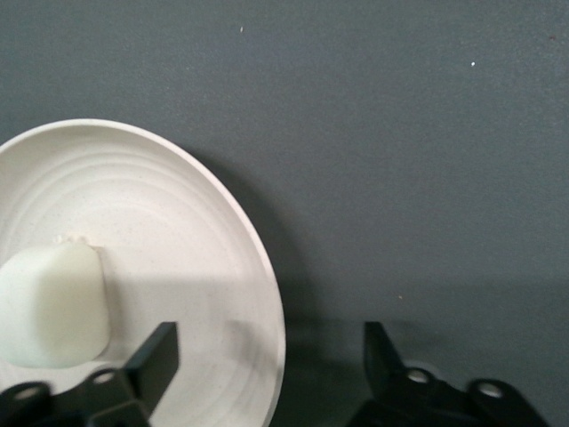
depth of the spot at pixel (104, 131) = 17.0 cm
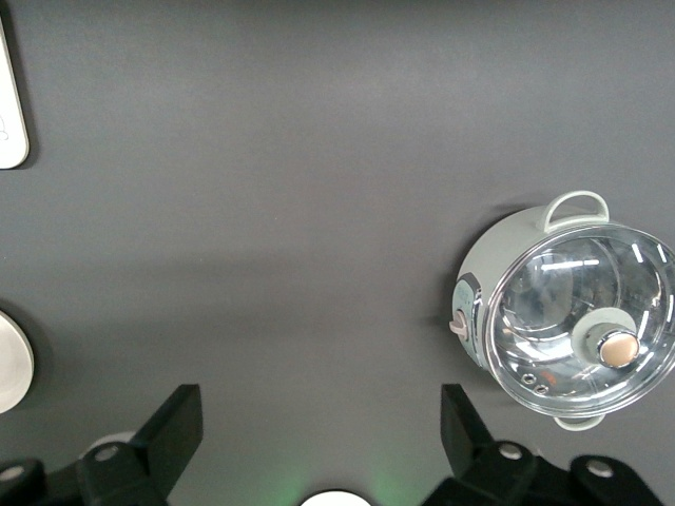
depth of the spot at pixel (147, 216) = 56.1 cm
